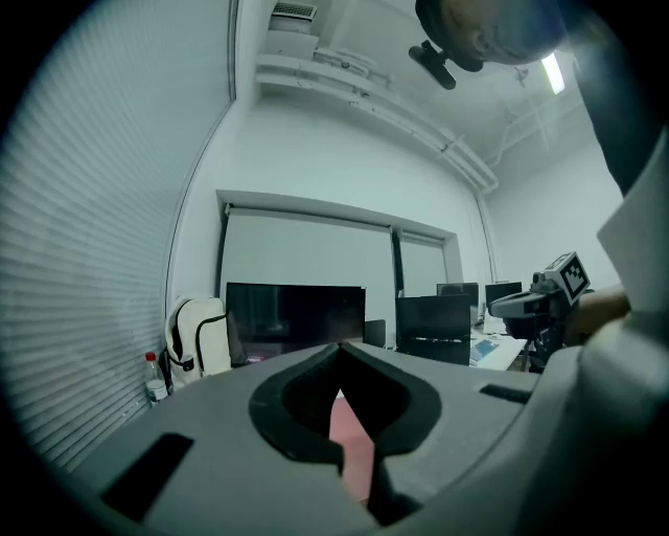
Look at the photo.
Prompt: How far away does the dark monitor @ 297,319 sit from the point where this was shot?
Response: ~64.5 centimeters

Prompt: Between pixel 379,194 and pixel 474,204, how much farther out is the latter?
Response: ~77.3 centimeters

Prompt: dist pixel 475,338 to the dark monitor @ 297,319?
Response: ~136.5 centimeters

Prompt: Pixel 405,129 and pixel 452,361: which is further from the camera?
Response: pixel 405,129

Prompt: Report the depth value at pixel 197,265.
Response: ~65.3 centimeters

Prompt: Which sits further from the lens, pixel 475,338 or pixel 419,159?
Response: pixel 419,159

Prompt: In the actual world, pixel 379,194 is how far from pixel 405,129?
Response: ~90.7 centimeters

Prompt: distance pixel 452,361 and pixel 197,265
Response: ~129.4 centimeters

